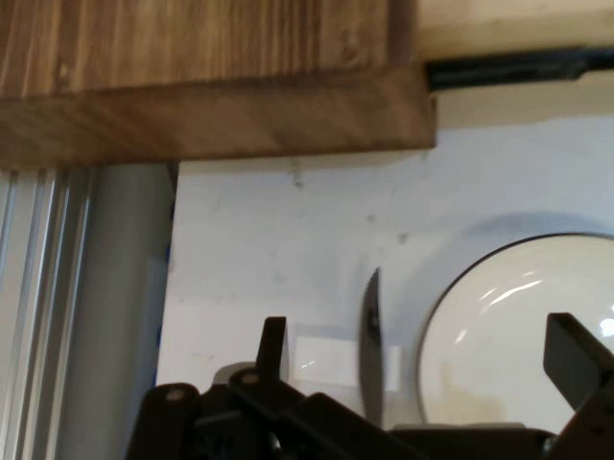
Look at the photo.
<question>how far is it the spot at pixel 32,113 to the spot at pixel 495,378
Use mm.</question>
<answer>332mm</answer>
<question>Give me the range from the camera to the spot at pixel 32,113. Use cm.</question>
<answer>36.5cm</answer>
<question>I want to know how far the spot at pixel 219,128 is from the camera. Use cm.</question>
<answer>38.2cm</answer>
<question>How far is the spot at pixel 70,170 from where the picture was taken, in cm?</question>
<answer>51.6cm</answer>
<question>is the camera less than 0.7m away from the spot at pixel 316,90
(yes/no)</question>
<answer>yes</answer>
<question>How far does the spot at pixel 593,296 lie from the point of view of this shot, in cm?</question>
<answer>35.5cm</answer>
